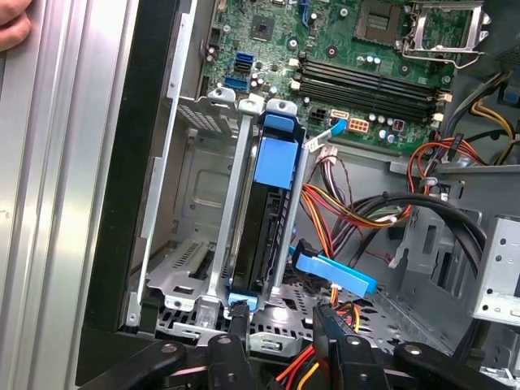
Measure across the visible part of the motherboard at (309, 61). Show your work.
Actual size ~ 24.6 cm
Edge pixels: (208, 44), (450, 85)
Size in the image = sqrt((450 - 208)**2 + (85 - 44)**2) = 245 px
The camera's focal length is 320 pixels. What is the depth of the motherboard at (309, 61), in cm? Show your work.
Depth = focal length * actual size / size in the image = 320 * 24.6 / 245 = 32.1 cm
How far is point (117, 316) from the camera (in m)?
0.173
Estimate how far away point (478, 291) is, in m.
0.190
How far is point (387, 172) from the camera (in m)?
0.342
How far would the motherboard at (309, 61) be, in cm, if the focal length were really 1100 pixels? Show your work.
Depth = focal length * actual size / size in the image = 1100 * 24.6 / 245 = 110.4 cm
